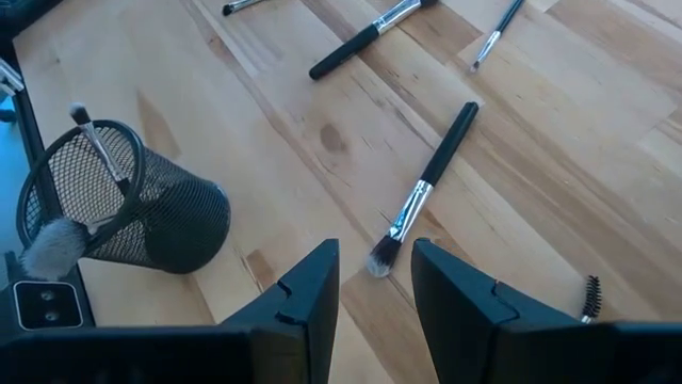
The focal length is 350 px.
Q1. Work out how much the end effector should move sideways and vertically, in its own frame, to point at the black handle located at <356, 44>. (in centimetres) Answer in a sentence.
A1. Aligning the claw with the black handle located at <356, 44> in the gripper's own frame takes 0.3 centimetres left and 7.2 centimetres up.

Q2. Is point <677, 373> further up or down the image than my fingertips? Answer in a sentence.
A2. Point <677, 373> is further down in the image.

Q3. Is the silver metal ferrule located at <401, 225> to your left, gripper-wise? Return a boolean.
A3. false

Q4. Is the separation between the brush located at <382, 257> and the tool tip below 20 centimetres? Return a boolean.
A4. true

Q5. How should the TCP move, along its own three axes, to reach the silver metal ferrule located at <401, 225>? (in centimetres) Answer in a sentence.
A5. Move 2.6 centimetres right, 5.0 centimetres down and 12.2 centimetres forward.

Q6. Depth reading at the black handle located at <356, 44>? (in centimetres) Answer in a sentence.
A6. It's roughly 30.4 centimetres from the lens.

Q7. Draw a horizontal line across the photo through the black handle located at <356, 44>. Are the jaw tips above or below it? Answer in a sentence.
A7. The jaw tips appear below the black handle located at <356, 44> in the photo.

